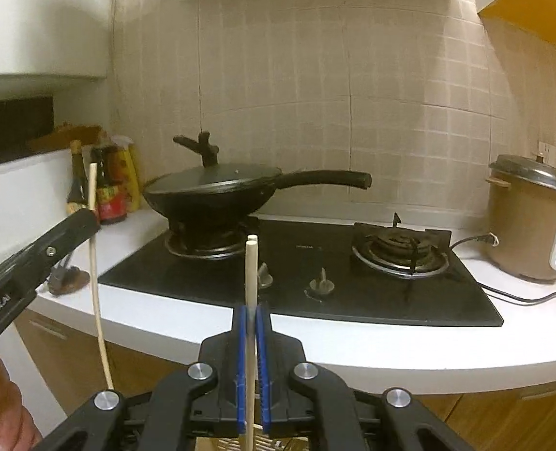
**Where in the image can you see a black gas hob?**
(x=349, y=284)

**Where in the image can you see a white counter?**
(x=397, y=353)

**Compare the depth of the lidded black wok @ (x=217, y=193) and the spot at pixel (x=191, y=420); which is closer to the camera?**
the spot at pixel (x=191, y=420)

